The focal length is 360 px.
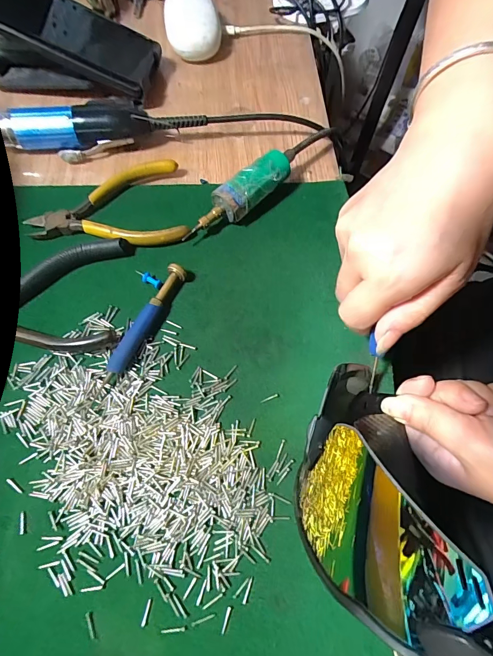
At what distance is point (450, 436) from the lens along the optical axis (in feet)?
0.652

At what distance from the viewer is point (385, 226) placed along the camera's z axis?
17.5 centimetres

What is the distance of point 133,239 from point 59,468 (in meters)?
0.163

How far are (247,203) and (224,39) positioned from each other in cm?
24.7

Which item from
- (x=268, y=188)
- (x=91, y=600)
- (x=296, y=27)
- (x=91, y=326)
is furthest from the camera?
(x=296, y=27)

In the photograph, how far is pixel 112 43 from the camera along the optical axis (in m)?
0.371

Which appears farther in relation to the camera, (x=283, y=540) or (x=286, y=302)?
(x=286, y=302)

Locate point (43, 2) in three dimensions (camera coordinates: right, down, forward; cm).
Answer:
(-19.2, -30.9, 34.5)

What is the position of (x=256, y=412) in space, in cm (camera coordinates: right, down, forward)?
(0.7, 5.4, 23.2)

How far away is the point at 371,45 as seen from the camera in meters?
1.116

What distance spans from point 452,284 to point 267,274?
13.1cm

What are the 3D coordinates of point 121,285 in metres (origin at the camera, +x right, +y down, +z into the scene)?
(-0.092, -0.031, 0.270)

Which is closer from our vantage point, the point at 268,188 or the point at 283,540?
the point at 283,540

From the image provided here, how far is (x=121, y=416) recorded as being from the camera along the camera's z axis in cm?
22.7

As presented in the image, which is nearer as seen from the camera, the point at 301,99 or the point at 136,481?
the point at 136,481

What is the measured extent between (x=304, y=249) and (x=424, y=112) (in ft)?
0.399

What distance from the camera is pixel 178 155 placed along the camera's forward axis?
1.075 ft

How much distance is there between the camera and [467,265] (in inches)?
6.84

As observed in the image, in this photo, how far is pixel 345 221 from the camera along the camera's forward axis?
0.193m

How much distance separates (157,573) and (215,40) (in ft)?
1.512

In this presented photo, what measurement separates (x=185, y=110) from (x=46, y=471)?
1.094 feet

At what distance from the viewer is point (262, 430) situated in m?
0.228

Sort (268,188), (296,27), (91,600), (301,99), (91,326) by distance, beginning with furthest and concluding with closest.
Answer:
1. (296,27)
2. (301,99)
3. (268,188)
4. (91,326)
5. (91,600)
